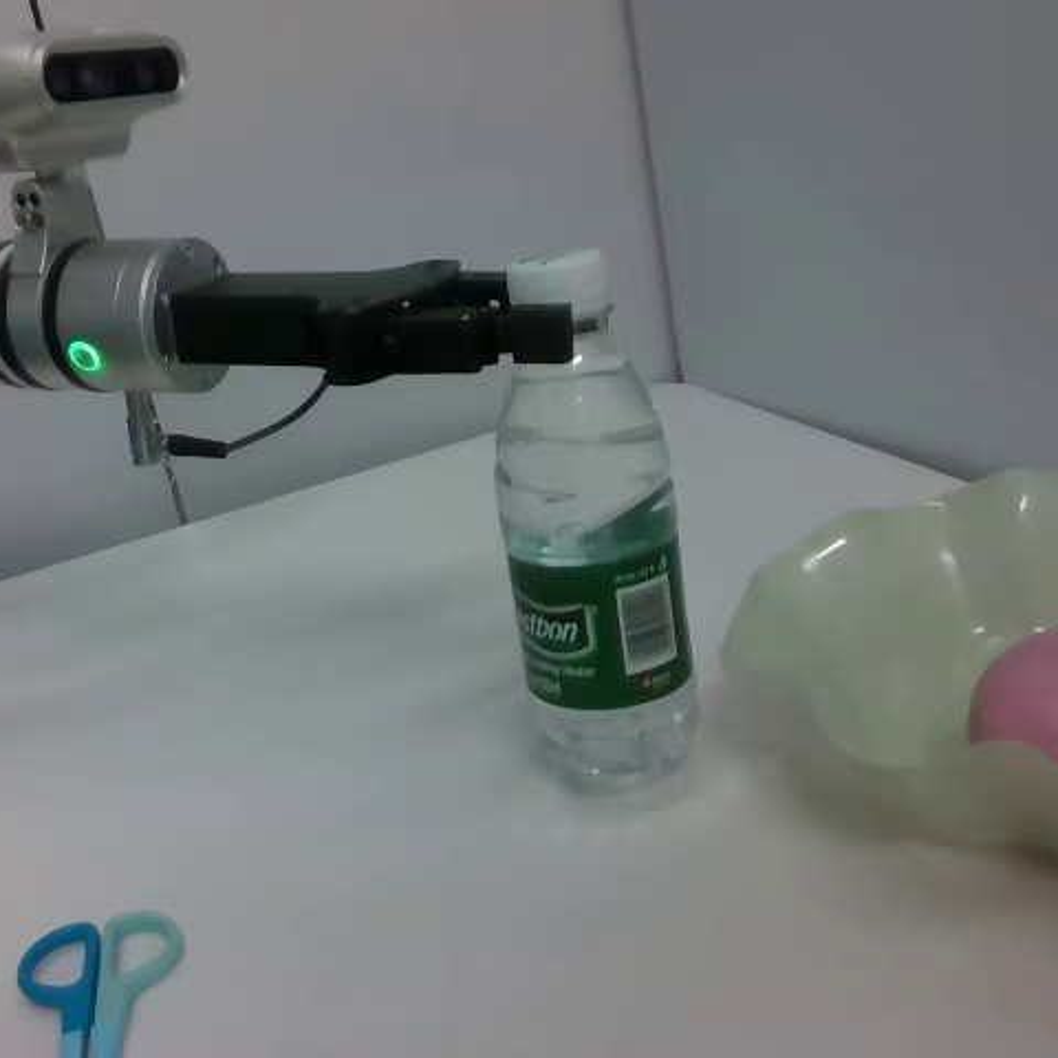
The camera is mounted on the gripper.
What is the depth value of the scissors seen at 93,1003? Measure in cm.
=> The scissors seen at 93,1003 sits 42.7 cm from the camera.
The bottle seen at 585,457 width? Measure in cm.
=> In reality, the bottle seen at 585,457 is 5.8 cm wide.
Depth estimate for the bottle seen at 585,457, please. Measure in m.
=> From where the picture was taken, the bottle seen at 585,457 is about 0.437 m away.
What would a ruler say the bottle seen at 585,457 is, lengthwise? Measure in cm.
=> At its longest, the bottle seen at 585,457 measures roughly 18.9 cm.
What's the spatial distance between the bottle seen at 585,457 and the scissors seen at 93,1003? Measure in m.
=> The distance from the bottle seen at 585,457 to the scissors seen at 93,1003 is 0.235 m.
